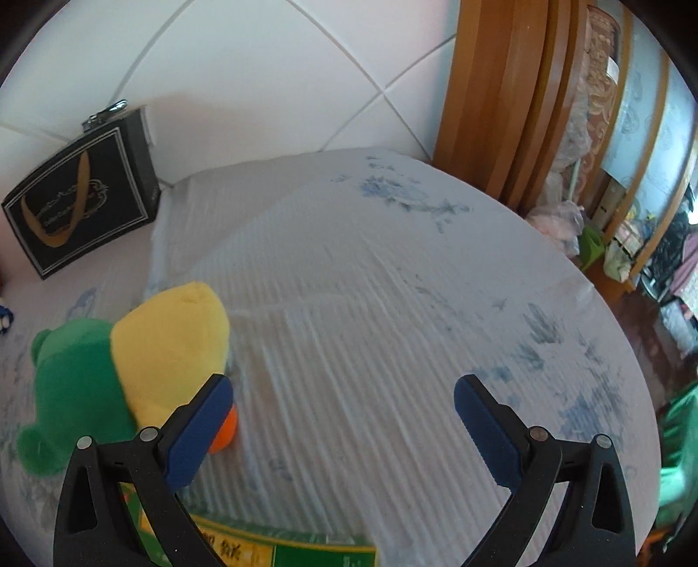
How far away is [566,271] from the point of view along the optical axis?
295mm

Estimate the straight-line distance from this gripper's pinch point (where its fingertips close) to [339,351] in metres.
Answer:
0.085

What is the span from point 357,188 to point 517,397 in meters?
0.342

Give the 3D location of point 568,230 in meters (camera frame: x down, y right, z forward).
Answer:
(-0.209, 0.700, 0.600)

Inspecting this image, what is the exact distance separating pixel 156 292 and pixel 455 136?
628 mm

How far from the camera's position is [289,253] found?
284 millimetres

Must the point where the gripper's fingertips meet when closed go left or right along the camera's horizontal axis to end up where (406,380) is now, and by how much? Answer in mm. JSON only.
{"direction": "right", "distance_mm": 48}

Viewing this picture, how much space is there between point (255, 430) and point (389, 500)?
106 millimetres

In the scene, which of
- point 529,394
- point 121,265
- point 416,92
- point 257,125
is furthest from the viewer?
point 416,92

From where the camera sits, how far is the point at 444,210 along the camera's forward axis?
35.7 cm

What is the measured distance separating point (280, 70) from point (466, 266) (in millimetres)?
446

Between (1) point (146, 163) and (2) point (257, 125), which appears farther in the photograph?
(2) point (257, 125)

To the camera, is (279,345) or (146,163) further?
(146,163)

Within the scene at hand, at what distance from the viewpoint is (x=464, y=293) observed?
25.9cm

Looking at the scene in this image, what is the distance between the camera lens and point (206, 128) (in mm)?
361

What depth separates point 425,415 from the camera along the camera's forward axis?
7.14 inches

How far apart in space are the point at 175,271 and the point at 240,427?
0.192 m

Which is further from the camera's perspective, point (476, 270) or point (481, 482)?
point (476, 270)

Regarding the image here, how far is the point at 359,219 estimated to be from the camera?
0.329m

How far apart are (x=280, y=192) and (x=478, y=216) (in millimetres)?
298

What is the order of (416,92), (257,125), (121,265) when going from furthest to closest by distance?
(416,92) > (257,125) > (121,265)

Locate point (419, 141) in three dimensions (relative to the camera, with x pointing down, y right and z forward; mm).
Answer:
(-395, 192, 578)

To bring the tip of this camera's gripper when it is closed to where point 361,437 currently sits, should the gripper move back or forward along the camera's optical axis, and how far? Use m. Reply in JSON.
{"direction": "forward", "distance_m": 0.042}

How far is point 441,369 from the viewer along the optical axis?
0.674 feet

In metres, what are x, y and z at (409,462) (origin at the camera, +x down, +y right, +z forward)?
(0.115, 0.046, 0.159)

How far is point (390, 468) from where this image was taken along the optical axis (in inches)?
6.15

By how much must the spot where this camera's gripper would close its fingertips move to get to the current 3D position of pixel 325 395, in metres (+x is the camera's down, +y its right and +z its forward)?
(0.036, -0.015, 0.061)
